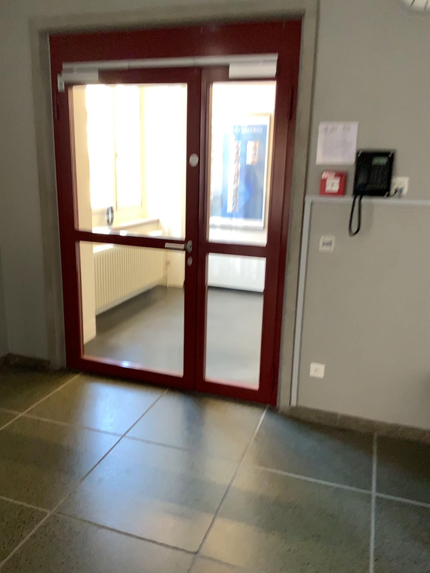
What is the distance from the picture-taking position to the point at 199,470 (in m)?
2.53

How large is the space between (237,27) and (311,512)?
104 inches

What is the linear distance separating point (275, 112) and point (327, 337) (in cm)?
140

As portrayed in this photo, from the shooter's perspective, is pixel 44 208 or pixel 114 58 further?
pixel 44 208

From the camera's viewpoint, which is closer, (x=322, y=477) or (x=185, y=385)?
(x=322, y=477)

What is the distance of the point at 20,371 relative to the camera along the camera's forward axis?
3.71 m

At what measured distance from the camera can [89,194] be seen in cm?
407

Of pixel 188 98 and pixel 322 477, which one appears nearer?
pixel 322 477

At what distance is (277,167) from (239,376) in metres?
1.60

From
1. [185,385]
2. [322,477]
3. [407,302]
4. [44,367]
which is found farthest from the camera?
[44,367]

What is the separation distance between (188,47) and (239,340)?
240cm

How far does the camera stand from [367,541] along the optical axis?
206 centimetres

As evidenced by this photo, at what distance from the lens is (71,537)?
2025mm

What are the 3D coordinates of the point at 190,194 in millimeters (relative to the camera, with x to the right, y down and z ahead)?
(-153, -552, 3074)

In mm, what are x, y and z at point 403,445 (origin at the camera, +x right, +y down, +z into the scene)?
(1100, 962, 2771)

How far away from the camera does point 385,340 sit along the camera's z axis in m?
2.84

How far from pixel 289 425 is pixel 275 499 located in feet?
2.31

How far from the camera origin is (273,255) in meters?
2.95

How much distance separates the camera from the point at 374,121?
2.60 meters

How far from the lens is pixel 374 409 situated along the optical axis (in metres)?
2.95

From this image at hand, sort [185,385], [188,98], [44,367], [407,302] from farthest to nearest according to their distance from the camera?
[44,367]
[185,385]
[188,98]
[407,302]

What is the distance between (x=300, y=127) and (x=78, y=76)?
1.53m

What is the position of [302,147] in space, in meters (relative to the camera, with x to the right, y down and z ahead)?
(0.51, -0.77, 2.76)
